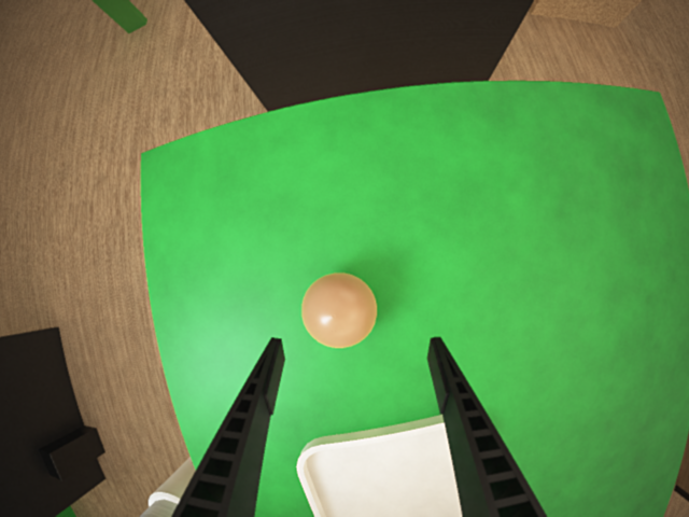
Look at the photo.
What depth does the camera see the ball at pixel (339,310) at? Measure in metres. 0.218
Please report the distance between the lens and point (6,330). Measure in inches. 49.8
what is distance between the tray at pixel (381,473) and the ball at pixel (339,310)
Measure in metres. 0.179
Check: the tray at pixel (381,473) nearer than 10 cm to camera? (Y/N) N
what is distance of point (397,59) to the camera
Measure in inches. 27.1
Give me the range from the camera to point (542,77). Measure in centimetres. 97.0
